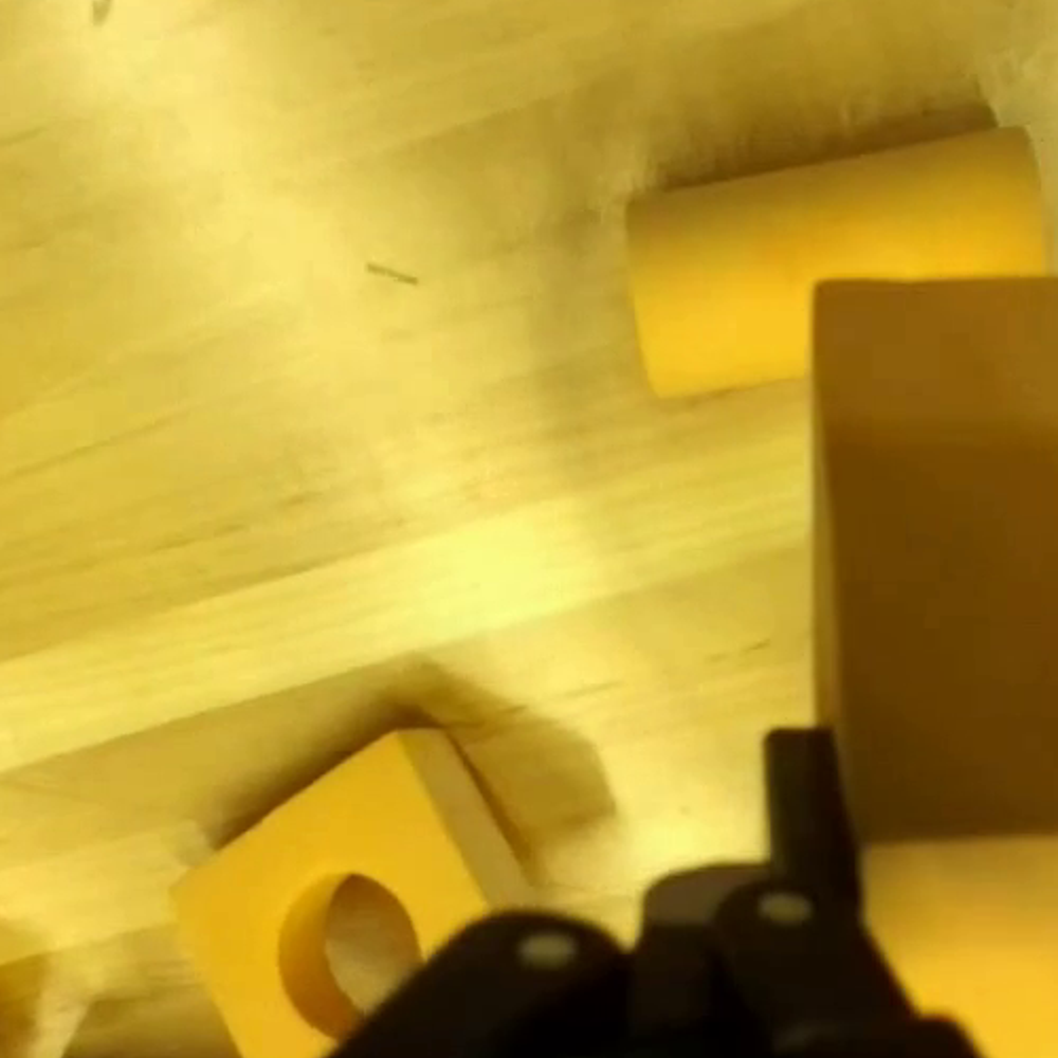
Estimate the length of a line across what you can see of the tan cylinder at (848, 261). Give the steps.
True size ≈ 7.5 cm
Edge pixels: (628, 304), (1044, 224)
Size in pixels = √((1044 - 628)² + (304 - 224)²) = 424 px
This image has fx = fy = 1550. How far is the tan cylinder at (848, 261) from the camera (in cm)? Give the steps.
Depth = focal length · true size / size in pixels = 1550 · 7.5 / 424 = 27.4 cm
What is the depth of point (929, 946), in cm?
14.6
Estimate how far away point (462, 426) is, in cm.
33.1
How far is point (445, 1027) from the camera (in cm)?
10.7
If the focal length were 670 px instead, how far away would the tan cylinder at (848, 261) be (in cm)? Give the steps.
Depth = focal length · true size / size in pixels = 670 · 7.5 / 424 = 11.9 cm
